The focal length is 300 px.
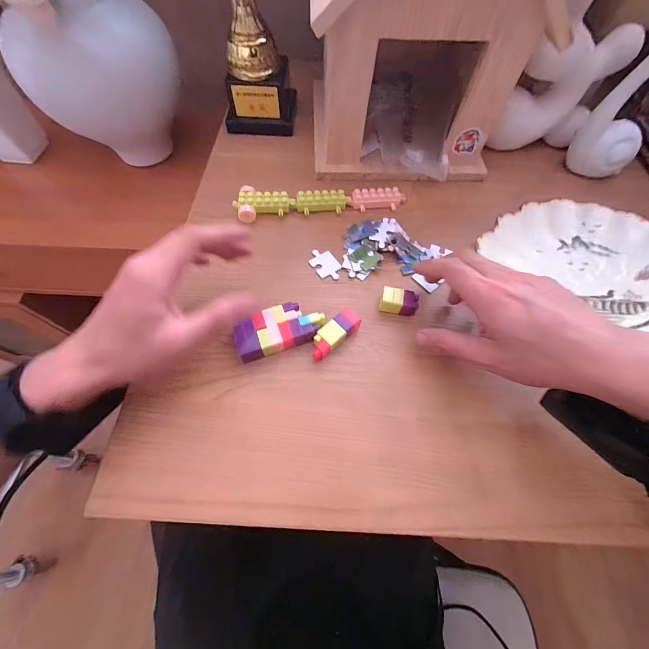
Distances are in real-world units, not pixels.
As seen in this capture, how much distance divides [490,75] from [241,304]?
348 millimetres

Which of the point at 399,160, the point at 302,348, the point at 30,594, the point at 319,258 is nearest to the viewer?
the point at 302,348

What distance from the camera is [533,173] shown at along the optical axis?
1.395ft

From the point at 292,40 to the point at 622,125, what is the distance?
1.449 ft

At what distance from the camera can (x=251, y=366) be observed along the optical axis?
0.892 ft

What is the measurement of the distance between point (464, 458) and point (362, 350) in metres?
0.126

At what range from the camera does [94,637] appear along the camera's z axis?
2.680ft

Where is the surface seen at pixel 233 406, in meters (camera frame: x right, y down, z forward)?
(-0.080, 0.072, 0.260)

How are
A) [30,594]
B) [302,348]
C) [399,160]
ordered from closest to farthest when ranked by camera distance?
[302,348], [399,160], [30,594]

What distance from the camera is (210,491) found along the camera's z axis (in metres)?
0.240

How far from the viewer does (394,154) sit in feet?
1.249

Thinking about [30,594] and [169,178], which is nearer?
[169,178]

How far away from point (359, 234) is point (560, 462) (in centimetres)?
29.0

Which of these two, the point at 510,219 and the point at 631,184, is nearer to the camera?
the point at 510,219

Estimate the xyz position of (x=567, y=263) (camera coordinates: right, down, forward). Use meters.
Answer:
(0.274, -0.068, 0.333)

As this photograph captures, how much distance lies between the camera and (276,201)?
34.8 centimetres

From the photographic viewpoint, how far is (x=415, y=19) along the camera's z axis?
26.9cm

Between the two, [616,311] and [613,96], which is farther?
[613,96]

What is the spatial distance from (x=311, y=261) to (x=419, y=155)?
21.3 cm

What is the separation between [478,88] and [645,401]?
33.2 cm

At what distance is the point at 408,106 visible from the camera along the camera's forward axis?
430 mm

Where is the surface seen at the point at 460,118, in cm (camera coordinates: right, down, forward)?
(15.9, -24.0, 34.5)

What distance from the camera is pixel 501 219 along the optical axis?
0.336m
